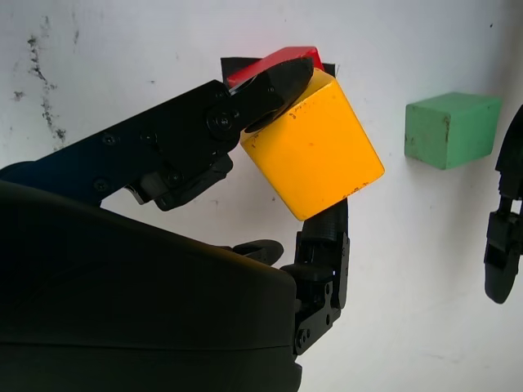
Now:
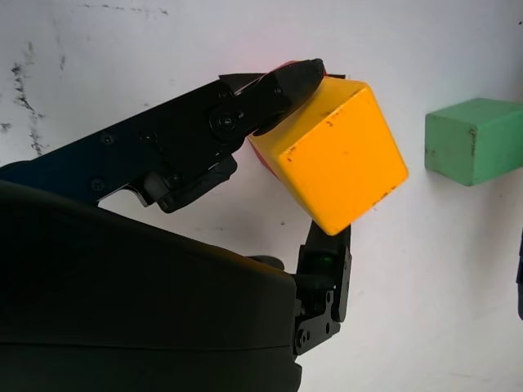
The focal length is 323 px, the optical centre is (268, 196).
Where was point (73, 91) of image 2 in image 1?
[84, 65]
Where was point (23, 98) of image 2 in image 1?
[37, 68]
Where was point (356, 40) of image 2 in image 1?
[346, 32]
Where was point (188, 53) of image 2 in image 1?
[193, 35]
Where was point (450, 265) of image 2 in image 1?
[425, 248]
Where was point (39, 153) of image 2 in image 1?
[49, 125]
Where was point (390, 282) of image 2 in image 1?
[370, 261]
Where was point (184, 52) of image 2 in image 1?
[189, 34]
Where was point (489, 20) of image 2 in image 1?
[464, 20]
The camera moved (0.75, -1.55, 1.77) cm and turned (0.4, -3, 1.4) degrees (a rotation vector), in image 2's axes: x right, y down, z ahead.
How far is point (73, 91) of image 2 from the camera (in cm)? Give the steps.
Match in image 1: (84, 65)
Lens distortion: small
Corrected for the turn = (84, 65) rotated by (-0.4, 3, -1.4) degrees = (103, 75)
Shift in x = 103 - 73 = 30 px
Pixels from centre = 103 - 268 = -165 px
Depth = (focal length × move right - pixels from centre × move ahead) / shift = (323 × 0.75 - (-165) × 1.77) / 30 = (242.25 - (-292.05)) / 30 = 534.3 / 30 = 17.8 cm
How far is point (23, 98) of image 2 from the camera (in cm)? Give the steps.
Match in image 1: (37, 68)
Lens distortion: small
Corrected for the turn = (37, 68) rotated by (-0.4, 3, -1.4) degrees = (59, 80)
Shift in x = 59 - 23 = 36 px
Pixels from centre = 59 - 268 = -209 px
Depth = (focal length × move right - pixels from centre × move ahead) / shift = (323 × 0.75 - (-209) × 1.77) / 36 = (242.25 - (-369.93)) / 36 = 612.18 / 36 = 17.0 cm
